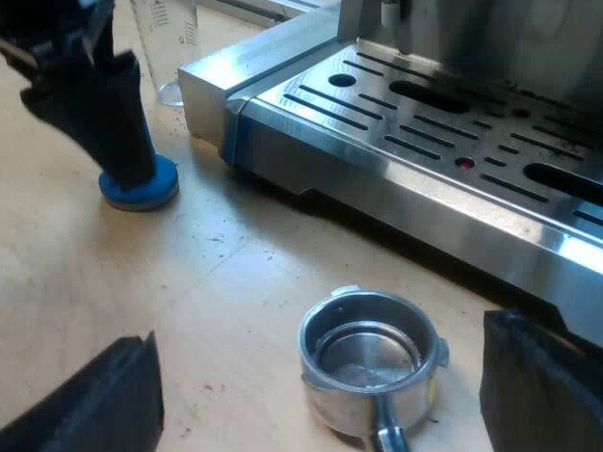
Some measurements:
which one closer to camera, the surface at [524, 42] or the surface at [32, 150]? surface at [524, 42]
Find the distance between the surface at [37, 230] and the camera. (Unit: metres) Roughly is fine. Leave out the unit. 0.37
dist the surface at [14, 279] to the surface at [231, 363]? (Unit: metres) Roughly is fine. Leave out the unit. 0.14
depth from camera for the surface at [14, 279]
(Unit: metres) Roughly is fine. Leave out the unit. 0.34
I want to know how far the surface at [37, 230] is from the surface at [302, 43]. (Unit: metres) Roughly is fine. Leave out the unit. 0.23
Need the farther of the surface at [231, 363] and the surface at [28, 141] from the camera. surface at [28, 141]
